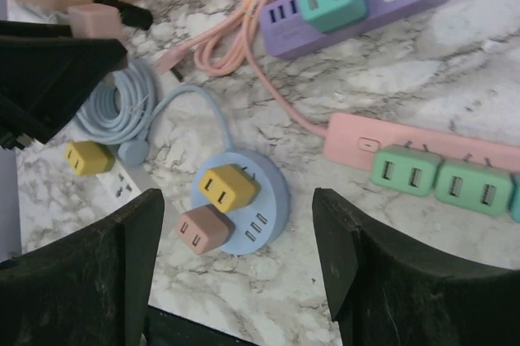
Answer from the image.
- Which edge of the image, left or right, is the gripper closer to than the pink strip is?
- left
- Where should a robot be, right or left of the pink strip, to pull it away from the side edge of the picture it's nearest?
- left
